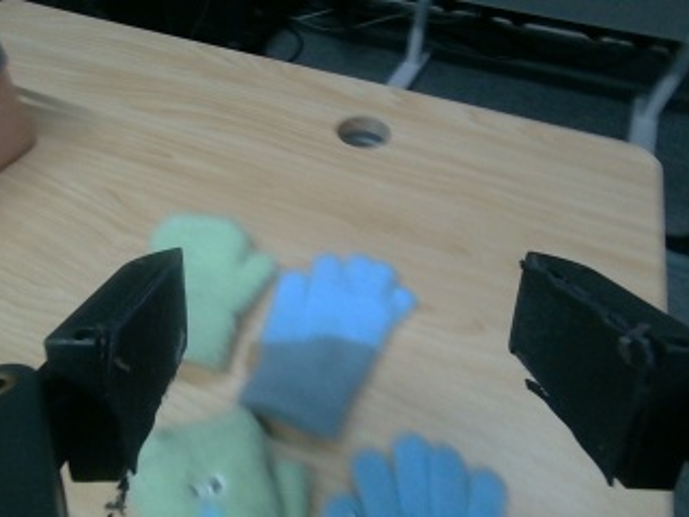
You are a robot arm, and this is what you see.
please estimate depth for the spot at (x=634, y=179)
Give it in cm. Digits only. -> 40.9
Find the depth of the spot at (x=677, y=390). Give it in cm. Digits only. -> 6.8
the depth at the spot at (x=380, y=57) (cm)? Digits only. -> 169.0
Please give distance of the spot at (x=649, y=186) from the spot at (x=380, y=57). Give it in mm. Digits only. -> 1451
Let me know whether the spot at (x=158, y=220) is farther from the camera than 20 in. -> No
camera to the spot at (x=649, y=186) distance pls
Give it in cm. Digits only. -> 40.4
